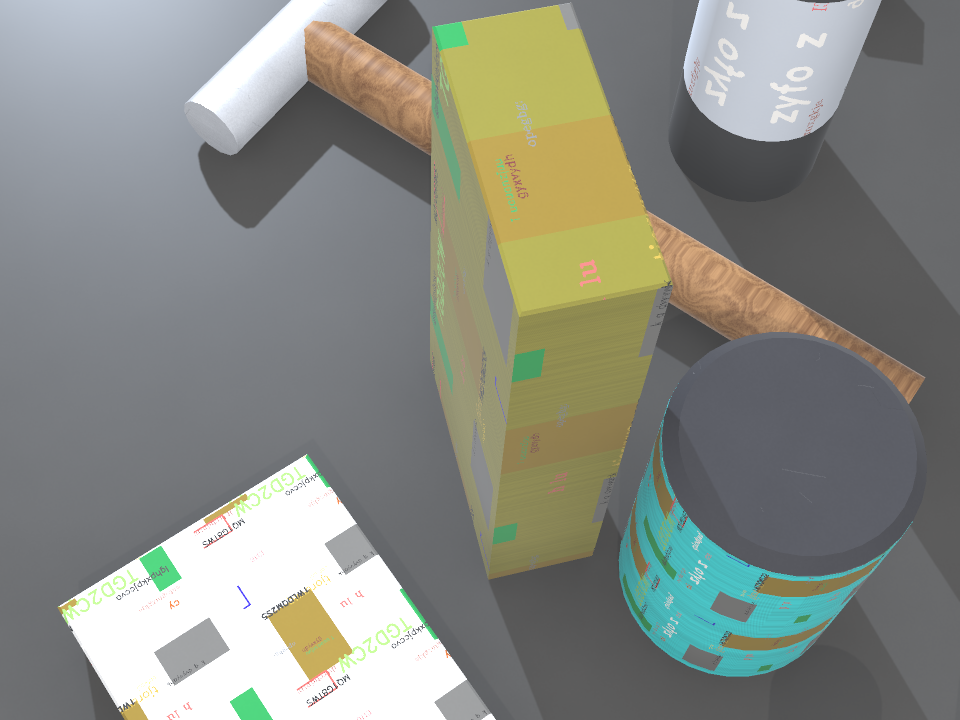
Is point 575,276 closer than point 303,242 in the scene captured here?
Yes

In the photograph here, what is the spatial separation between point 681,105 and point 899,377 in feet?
0.437

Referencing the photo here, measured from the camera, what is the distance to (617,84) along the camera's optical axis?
59.4cm

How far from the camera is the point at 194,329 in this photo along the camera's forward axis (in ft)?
1.758

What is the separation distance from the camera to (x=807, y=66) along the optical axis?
49.7cm

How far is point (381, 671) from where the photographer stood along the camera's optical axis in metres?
0.441

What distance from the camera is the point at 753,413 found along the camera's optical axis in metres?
0.405

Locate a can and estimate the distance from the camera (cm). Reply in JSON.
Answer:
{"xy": [768, 501], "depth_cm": 39.3}

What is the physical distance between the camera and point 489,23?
0.370 meters

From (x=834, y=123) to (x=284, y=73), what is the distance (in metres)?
0.221

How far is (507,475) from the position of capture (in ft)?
1.362

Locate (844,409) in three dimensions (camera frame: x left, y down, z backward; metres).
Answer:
(-0.102, 0.014, -0.407)

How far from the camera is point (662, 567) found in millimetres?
435

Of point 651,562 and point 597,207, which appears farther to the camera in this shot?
point 651,562

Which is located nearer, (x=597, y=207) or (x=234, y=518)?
(x=597, y=207)

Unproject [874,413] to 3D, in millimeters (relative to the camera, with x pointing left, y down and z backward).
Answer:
(-110, 15, -406)

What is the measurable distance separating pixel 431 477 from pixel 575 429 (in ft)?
0.407

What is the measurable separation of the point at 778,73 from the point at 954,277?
0.118 metres
